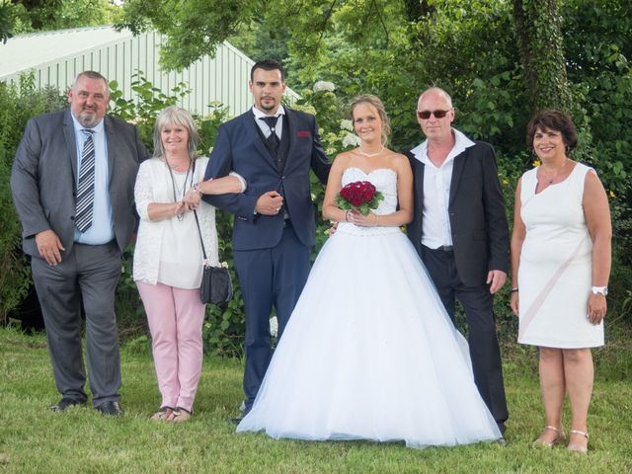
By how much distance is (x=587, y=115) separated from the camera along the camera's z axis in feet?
36.1

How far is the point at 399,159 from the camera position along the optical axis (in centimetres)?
591

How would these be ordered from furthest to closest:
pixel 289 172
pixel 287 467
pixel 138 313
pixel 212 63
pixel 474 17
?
pixel 212 63 > pixel 474 17 > pixel 138 313 > pixel 289 172 > pixel 287 467

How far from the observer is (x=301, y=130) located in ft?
20.5

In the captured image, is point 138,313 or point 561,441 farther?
point 138,313

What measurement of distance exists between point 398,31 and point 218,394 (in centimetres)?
808

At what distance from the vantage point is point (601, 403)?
7.06 metres

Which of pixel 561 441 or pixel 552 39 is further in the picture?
pixel 552 39

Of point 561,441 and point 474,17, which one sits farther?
point 474,17

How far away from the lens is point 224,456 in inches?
205

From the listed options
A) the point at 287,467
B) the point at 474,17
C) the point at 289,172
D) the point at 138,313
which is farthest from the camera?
the point at 474,17

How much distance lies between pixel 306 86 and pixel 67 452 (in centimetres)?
3018

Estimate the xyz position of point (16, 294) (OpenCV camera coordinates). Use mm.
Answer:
(-3320, 640, 10703)

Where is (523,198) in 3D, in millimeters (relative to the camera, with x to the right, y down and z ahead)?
(1206, -221, 5605)

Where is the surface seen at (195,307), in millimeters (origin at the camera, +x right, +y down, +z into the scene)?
(-783, 457, 6254)

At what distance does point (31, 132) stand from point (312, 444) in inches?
109

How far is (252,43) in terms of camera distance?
40.1 meters

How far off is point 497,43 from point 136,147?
6406mm

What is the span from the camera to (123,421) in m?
6.07

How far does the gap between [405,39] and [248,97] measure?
549 inches

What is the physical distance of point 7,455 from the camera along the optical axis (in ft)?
17.1

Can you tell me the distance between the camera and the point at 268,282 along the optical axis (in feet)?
20.1

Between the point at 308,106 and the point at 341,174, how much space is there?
3887 mm
